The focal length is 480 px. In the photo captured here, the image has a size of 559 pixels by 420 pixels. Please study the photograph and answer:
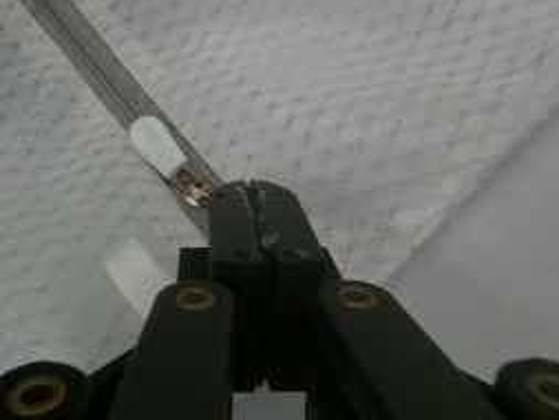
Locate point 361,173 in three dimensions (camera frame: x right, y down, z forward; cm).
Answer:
(2.1, -1.0, 12.8)

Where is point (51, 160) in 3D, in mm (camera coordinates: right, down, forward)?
(-70, -15, 139)

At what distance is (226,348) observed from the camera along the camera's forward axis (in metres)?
0.060

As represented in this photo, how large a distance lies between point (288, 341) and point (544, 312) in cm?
6.7

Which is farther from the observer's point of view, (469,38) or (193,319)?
(469,38)

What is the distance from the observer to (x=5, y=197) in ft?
0.446

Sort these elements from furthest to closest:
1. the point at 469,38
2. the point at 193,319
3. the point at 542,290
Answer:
the point at 469,38, the point at 542,290, the point at 193,319

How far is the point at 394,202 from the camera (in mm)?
125

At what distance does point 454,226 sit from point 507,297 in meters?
0.019

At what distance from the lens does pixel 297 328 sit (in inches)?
3.07

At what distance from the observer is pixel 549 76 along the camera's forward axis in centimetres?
13.3

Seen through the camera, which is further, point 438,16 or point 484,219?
point 438,16

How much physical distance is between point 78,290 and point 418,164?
3.60 inches

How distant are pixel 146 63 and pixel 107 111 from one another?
0.021m

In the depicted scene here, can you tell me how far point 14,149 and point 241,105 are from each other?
0.240 feet

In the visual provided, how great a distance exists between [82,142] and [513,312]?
0.403 ft

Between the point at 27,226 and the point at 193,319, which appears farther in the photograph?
the point at 27,226

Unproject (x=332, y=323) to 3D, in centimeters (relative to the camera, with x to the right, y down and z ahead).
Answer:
(0.7, 1.6, 6.7)

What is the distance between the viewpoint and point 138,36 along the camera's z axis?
0.501 feet

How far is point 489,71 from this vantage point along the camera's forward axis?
0.135 meters

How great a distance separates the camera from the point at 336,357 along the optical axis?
6.5 cm

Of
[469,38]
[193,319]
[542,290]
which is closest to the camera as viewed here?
[193,319]

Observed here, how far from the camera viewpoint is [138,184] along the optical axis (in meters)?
0.133
